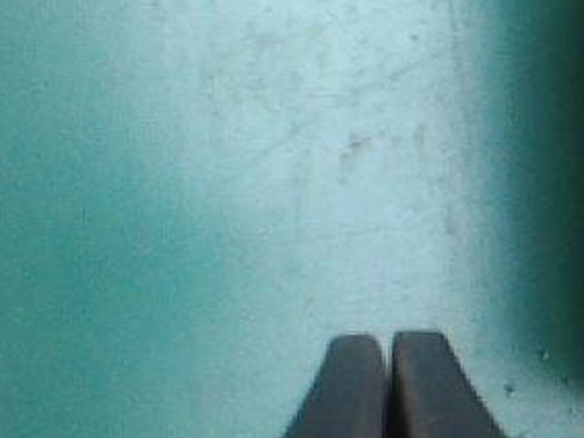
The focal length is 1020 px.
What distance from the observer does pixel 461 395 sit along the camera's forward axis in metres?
0.100

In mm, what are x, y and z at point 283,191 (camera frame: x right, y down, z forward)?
(-2, -7, 272)

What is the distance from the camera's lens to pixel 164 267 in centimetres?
26.8

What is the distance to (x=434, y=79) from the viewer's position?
0.905 feet

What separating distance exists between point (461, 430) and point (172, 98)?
0.608 feet

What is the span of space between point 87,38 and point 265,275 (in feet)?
0.250

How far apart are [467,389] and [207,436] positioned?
18.1 cm

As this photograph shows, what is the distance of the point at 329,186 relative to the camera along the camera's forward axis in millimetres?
273

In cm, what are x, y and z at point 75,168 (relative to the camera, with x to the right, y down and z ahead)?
(-5.4, -1.3, 26.3)

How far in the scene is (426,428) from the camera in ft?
0.308

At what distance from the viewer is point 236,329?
272mm

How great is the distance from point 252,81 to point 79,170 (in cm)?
4.9

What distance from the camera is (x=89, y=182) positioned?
0.866ft

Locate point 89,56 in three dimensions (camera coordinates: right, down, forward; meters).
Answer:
(-0.051, -0.041, 0.261)

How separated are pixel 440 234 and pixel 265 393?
6.3 cm

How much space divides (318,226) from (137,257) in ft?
0.156

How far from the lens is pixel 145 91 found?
264 mm

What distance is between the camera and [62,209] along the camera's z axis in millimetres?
263
